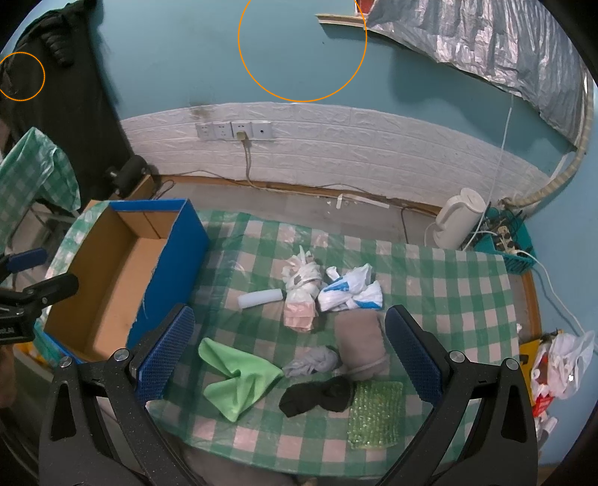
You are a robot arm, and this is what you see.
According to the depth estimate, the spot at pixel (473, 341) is 29 cm from the camera.
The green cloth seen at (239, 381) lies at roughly 25 cm from the camera.
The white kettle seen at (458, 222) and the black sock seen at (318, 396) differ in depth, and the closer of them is the black sock.
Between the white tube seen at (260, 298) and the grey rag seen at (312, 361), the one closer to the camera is the grey rag.
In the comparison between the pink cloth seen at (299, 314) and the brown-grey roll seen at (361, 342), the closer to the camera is the brown-grey roll.
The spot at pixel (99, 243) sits 36 cm from the camera.
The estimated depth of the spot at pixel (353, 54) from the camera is 50 cm.
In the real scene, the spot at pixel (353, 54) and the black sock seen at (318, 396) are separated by 82 cm, point to point.
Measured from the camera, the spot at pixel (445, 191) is 81 cm away.
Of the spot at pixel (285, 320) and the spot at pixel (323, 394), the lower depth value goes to the spot at pixel (323, 394).
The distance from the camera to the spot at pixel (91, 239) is 33 cm.
